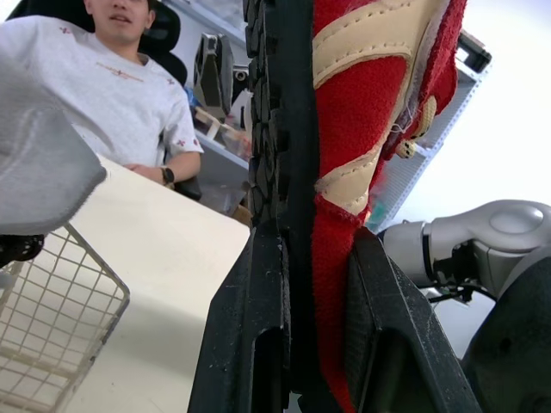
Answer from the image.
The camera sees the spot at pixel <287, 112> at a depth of 3.3 inches.
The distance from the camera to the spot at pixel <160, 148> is 39.3 inches.
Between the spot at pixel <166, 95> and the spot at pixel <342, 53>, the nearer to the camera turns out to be the spot at pixel <342, 53>.
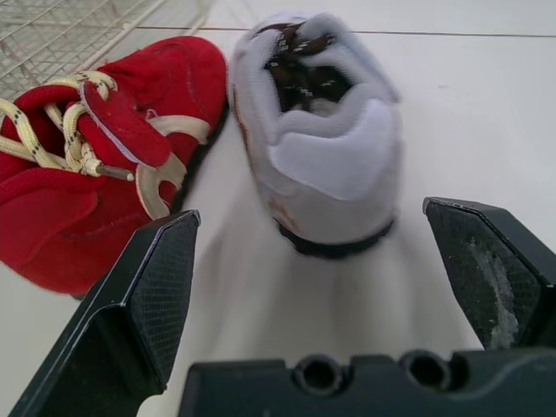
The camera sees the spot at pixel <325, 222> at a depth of 4.8 inches.
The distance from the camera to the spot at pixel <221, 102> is 8.0 inches.
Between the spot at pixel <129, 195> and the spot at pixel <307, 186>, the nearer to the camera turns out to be the spot at pixel <307, 186>.
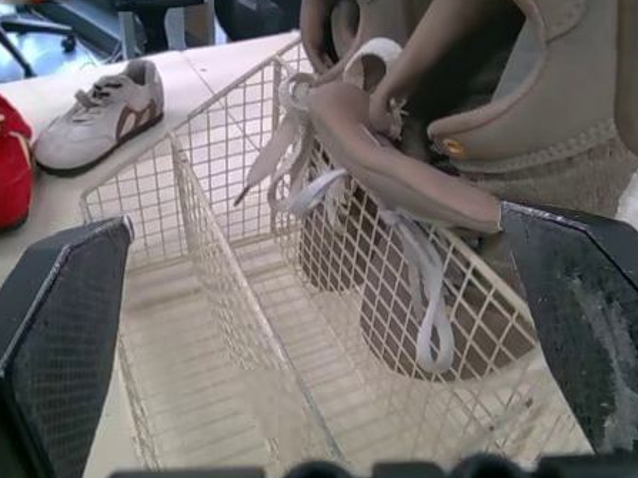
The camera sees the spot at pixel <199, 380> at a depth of 15.0 inches.
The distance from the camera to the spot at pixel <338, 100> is 9.1 inches.
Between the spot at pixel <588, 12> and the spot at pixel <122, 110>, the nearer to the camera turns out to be the spot at pixel <588, 12>.
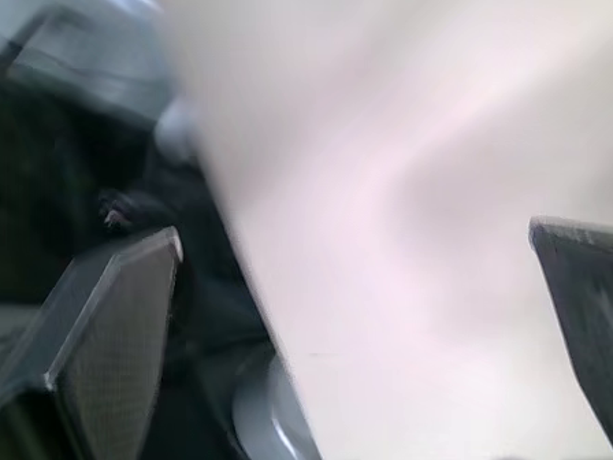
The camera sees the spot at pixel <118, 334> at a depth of 2.9 inches.
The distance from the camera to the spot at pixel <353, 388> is 7.6 inches.
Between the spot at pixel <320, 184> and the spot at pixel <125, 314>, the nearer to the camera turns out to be the spot at pixel <125, 314>.
